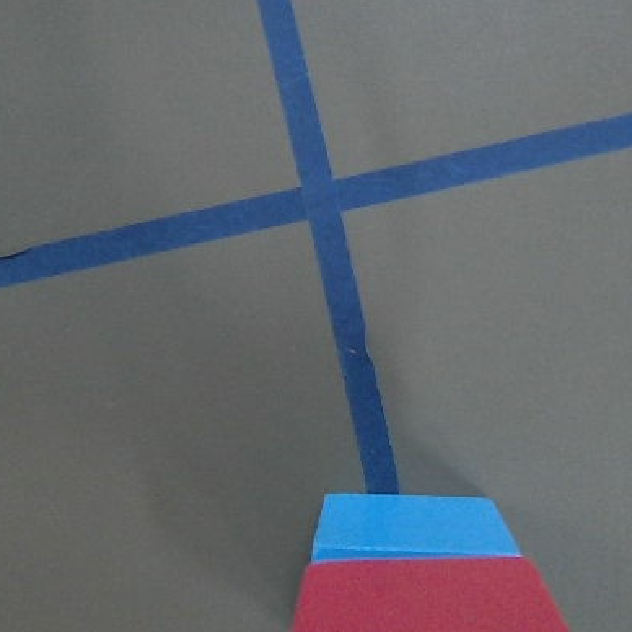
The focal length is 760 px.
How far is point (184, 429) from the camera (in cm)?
23.1
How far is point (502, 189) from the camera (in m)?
0.23
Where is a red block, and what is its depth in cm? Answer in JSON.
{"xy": [440, 613], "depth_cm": 14.3}
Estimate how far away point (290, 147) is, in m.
0.23
